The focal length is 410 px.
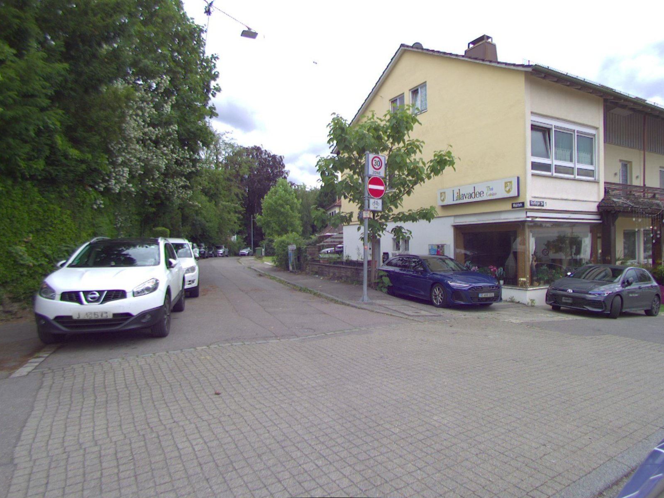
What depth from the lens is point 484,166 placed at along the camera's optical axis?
1417cm

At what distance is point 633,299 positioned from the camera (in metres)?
11.5

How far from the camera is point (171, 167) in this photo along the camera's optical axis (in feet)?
46.6

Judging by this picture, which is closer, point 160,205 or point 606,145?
point 160,205

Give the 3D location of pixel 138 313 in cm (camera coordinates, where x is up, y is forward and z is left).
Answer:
(-91, 610, 285)

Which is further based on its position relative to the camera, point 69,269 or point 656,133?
point 656,133

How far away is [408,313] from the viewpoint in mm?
9507

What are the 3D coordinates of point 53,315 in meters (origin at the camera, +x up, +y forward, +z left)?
(-0.88, 5.77, 3.86)

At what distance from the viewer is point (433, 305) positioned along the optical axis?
37.1ft

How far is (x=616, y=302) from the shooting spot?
10930 mm

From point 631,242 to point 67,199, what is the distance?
72.1 feet

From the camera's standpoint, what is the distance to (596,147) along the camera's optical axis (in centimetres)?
1472

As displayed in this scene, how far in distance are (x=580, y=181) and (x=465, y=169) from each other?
12.8ft

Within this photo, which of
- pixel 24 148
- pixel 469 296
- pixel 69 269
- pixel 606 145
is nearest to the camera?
pixel 69 269

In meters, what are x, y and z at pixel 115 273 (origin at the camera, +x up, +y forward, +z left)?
(-0.36, 6.33, 3.30)

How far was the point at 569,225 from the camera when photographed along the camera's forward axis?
14.2m

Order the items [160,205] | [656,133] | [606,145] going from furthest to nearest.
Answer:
[656,133] > [606,145] > [160,205]

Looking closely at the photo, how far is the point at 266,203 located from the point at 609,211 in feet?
115

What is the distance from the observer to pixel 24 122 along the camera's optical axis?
688 cm

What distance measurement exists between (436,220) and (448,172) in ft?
6.21

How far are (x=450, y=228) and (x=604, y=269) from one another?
511 centimetres

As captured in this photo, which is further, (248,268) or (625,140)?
(248,268)

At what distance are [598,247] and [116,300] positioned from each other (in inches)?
622
